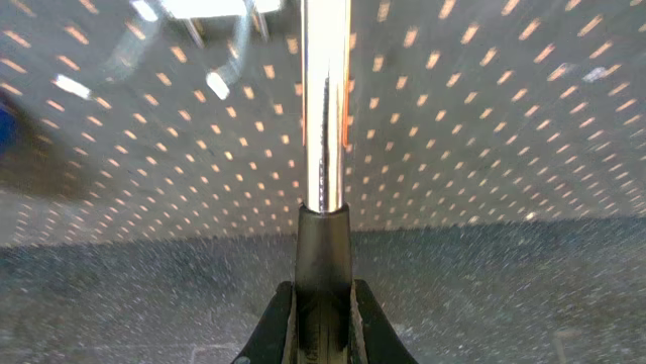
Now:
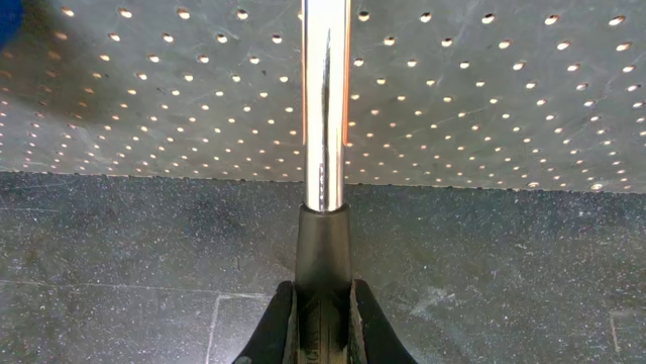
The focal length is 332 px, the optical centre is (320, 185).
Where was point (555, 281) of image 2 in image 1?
[503, 307]
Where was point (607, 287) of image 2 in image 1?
[550, 309]
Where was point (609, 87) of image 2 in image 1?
[493, 141]
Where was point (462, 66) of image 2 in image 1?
[369, 135]
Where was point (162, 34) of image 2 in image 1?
[126, 132]
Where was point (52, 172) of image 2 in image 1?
[42, 244]
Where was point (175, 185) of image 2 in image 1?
[153, 247]
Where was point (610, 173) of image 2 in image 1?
[534, 205]
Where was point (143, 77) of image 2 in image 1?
[115, 163]
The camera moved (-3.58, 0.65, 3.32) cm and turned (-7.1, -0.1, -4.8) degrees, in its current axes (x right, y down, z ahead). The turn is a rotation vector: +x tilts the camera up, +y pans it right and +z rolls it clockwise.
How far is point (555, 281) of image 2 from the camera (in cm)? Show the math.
In image 1: (503, 307)
Lens distortion: small
Without the rotation = (503, 307) rotated by (7.1, 0.1, 4.8) degrees = (488, 276)
Disparity in x = 488 − 555 = -67 px
Pixels from centre = 488 − 320 = 168 px
Depth = (focal length × move right − pixels from centre × move ahead) / disparity = (332 × (-3.58) − 168 × 3.32) / (-67) = (-1188.56 − 557.76) / (-67) = -1746.32 / (-67) = 26.1 cm
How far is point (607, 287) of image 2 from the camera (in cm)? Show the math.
In image 1: (550, 309)
Lens distortion: small
Without the rotation = (550, 309) rotated by (7.1, 0.1, 4.8) degrees = (532, 282)
Disparity in x = 532 − 607 = -75 px
Pixels from centre = 532 − 320 = 212 px
Depth = (focal length × move right − pixels from centre × move ahead) / disparity = (332 × (-3.58) − 212 × 3.32) / (-75) = (-1188.56 − 703.84) / (-75) = -1892.4 / (-75) = 25.2 cm
